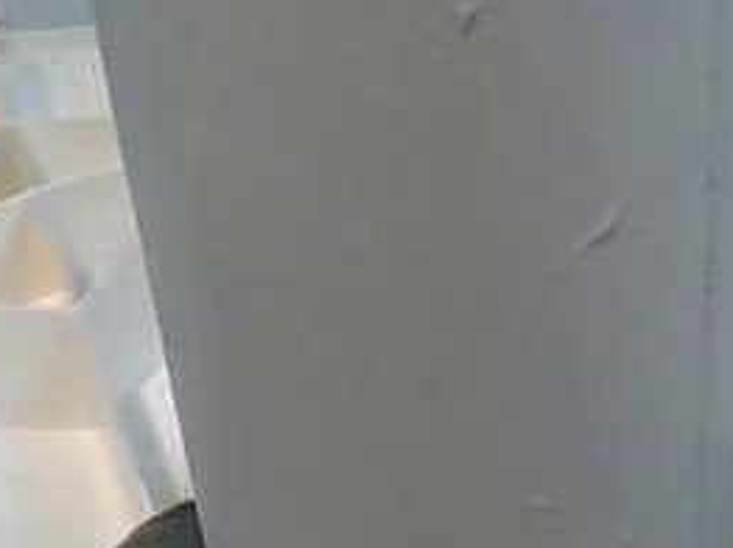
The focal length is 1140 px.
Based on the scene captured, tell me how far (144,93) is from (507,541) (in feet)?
0.10

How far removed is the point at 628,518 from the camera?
0.196ft

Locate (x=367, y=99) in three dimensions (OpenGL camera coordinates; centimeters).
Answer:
(0.0, 0.8, -5.4)

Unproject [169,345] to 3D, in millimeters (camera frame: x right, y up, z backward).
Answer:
(-11, -4, -63)

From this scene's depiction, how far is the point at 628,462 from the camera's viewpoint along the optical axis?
0.06 metres

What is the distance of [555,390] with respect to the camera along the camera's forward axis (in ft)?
0.19

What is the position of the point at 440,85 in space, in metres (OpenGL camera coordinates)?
(0.003, 0.009, -0.053)

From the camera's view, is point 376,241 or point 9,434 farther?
point 9,434

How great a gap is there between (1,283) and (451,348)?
0.970 feet

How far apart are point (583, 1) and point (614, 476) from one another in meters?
0.02

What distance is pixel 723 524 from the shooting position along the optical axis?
0.06 meters

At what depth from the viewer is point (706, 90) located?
0.182ft

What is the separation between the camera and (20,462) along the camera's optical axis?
0.25 metres

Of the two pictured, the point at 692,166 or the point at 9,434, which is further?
the point at 9,434

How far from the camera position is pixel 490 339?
2.20 inches

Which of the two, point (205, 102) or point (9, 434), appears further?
point (9, 434)

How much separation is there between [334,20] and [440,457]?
22 millimetres

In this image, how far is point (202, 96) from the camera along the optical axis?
0.184 feet

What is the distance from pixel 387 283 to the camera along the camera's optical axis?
0.06 metres
